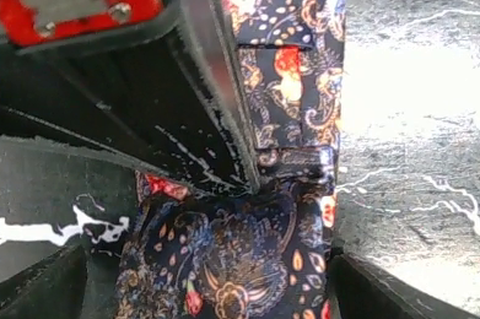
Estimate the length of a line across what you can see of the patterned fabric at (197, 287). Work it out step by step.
Real size ≈ 5.0 cm
Endpoints: (118, 293), (323, 280)
Size in pixels = √((323 − 118)² + (293 − 280)²) = 205 px
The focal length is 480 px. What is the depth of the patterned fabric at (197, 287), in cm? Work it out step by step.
Depth = focal length × real size ÷ size in pixels = 480 × 5.0 ÷ 205 = 11.7 cm
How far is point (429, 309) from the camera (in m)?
0.098
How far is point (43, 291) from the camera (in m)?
0.112
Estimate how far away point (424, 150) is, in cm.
14.6
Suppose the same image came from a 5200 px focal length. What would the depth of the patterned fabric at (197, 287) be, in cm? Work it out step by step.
Depth = focal length × real size ÷ size in pixels = 5200 × 5.0 ÷ 205 = 126.8 cm
